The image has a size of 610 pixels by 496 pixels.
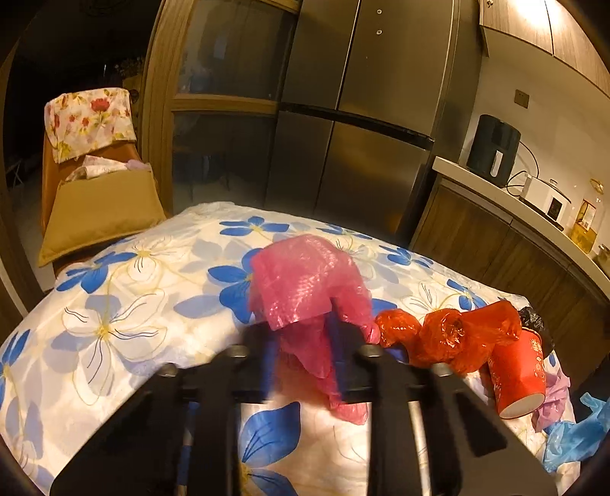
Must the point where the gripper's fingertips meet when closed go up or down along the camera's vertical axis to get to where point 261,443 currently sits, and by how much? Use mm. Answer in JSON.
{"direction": "down", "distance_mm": 79}

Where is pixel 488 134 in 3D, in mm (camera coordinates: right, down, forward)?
(800, -498, 687)

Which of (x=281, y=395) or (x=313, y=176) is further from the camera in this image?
(x=313, y=176)

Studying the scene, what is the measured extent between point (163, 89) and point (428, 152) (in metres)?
0.949

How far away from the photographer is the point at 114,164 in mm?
575

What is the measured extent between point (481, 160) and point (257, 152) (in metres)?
1.062

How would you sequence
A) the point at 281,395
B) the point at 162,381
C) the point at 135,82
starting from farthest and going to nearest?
1. the point at 135,82
2. the point at 281,395
3. the point at 162,381

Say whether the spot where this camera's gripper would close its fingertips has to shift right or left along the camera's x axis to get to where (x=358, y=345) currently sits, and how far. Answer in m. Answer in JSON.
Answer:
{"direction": "right", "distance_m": 0.022}

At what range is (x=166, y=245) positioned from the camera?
246 mm

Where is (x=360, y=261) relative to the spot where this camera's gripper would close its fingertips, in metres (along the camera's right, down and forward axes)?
(0.074, -0.020, 0.172)

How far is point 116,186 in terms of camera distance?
52.7 centimetres

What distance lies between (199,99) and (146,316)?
91.1 centimetres

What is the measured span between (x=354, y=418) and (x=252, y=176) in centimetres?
118.0

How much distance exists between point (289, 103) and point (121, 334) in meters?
1.046

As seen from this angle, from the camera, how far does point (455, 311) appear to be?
0.160m

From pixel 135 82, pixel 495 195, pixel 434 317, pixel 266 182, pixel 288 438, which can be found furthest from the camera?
pixel 266 182

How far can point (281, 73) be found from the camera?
35.52 inches

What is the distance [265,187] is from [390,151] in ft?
2.314

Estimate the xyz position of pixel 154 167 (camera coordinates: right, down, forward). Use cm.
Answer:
(-58.2, -32.1, 74.6)

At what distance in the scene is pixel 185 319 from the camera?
0.542 ft

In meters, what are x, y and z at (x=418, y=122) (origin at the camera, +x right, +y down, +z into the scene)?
(0.344, -0.378, 0.566)

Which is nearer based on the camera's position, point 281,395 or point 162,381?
point 162,381

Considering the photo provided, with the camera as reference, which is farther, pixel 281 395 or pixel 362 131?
pixel 362 131

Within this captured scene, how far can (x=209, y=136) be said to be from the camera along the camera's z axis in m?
0.876

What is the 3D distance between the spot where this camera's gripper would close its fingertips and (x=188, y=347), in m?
0.091

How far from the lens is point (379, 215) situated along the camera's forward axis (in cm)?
76.6

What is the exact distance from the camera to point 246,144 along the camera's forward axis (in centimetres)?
103.0
